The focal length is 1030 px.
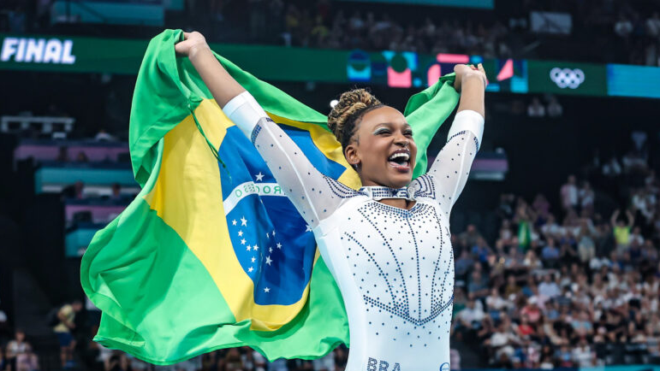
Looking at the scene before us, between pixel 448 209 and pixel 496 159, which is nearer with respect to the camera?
pixel 448 209

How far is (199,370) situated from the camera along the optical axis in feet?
50.0

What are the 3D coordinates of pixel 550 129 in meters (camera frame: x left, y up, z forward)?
(-5.54, 1.41, 25.79)

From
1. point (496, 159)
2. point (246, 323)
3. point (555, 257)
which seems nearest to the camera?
point (246, 323)

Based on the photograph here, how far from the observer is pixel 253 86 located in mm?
5707

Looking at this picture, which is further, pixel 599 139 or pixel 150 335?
pixel 599 139

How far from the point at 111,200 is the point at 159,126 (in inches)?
550

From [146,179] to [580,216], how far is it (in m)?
17.8

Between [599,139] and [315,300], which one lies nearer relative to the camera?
[315,300]

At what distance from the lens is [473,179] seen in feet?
77.9

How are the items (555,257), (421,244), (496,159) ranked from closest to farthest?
(421,244)
(555,257)
(496,159)

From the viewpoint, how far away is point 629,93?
22.0 meters

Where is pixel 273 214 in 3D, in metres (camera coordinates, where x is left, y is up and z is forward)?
(0.29, -0.15, 5.36)

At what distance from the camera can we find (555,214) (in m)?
24.0

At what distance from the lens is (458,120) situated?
4.93 metres

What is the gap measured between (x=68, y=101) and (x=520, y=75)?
1015cm

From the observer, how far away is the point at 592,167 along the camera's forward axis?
25.0 m

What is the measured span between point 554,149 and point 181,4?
9.80m

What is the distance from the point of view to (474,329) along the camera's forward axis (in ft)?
56.2

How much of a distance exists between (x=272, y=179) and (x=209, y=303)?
0.73m

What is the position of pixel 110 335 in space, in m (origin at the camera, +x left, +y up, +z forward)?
(1.09, -0.75, 5.12)

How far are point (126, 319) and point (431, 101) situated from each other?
1957 millimetres

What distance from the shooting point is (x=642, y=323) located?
17.8m
